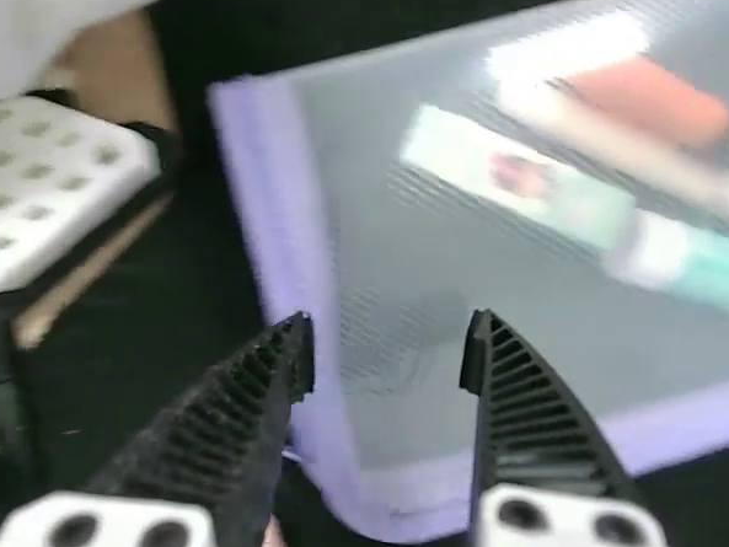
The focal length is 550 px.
Query: Tell me how far into the scene the white perforated plate at 41,192 sits, measured from the camera.
1. 132 mm 2. 279 mm
Result: 1
Query: Quick one: depth of the spot at 676,141?
1. 568 mm 2. 1048 mm 3. 307 mm 4. 166 mm
Result: 4
Query: Distance of the spot at 509,199 from the lens?
1. 164 mm 2. 238 mm
Result: 1
Query: please estimate depth for the spot at 319,516
1. 163 mm 2. 323 mm
Result: 1
Query: Distance of the spot at 536,166 from the lens?
1. 164 mm 2. 93 mm 3. 53 mm 4. 287 mm
Result: 1
Query: Can you tell how far the spot at 19,481 is from the camera?
1. 69 mm 2. 146 mm
Result: 2
Query: Measure the spot at 676,141 to the white perforated plate at 41,192, straight line.
1. 175 mm 2. 93 mm
Result: 1
